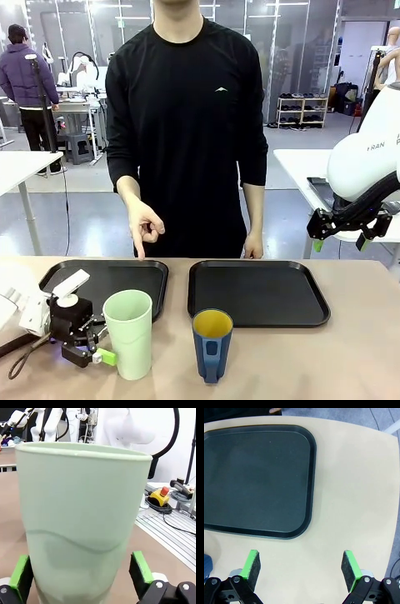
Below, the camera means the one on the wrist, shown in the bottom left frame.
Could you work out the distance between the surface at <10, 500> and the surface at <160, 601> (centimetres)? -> 43 centimetres
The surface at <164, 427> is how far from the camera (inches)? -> 106 inches
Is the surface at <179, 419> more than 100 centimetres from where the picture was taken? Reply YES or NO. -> NO
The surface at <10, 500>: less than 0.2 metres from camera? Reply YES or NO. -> NO
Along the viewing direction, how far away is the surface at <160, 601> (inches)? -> 3 inches
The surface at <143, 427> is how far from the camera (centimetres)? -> 59 centimetres
